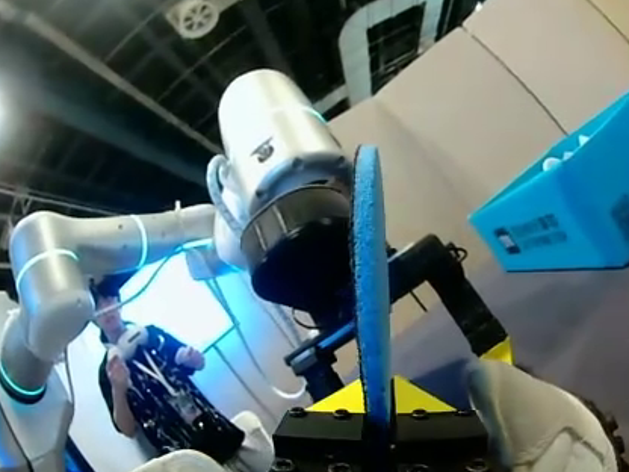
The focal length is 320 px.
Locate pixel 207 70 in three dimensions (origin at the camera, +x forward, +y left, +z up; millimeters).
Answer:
(4159, 1713, 2464)

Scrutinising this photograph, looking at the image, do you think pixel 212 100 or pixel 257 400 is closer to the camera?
pixel 257 400

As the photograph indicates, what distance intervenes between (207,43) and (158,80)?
869 mm

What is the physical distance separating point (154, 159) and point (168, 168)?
1.113 feet

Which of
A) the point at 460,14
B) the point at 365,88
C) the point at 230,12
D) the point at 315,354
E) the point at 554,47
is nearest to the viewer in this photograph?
the point at 315,354

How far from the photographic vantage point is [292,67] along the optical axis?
482.8cm

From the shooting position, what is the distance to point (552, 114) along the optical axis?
146.4 centimetres

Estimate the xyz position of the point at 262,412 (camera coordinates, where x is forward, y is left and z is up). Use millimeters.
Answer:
(1648, 350, -1007)

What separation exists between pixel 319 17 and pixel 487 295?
4975 mm

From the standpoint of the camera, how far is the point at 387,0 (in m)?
3.989

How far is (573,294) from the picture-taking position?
27.9cm

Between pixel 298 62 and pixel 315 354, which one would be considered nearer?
pixel 315 354

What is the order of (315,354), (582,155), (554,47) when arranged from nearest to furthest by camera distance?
(315,354)
(582,155)
(554,47)

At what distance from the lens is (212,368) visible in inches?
68.13

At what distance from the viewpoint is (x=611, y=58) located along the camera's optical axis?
1035 millimetres

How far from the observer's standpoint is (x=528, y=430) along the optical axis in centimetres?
7.2

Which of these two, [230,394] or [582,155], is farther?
[230,394]

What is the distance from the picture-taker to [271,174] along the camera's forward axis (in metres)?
0.225

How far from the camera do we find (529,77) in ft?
4.873

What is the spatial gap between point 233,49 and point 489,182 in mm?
4097

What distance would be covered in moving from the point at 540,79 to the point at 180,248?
2.092 metres

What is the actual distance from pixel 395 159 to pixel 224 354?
5.147 feet

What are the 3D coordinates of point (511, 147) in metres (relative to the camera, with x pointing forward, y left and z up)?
(1.618, -1.168, 0.573)
